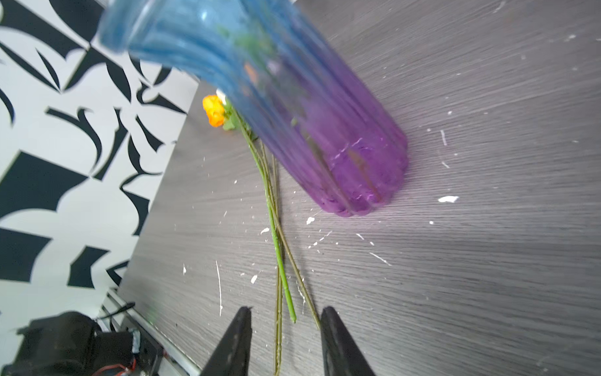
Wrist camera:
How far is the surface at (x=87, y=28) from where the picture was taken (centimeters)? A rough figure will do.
60 centimeters
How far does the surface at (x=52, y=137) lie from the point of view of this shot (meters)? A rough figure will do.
0.53 meters
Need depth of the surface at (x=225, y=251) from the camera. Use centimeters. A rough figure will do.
34 centimeters
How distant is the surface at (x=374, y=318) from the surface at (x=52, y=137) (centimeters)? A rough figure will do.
81 centimeters
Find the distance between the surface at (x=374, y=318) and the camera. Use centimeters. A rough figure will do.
19 centimeters
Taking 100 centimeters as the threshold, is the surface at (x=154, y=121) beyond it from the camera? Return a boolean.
False
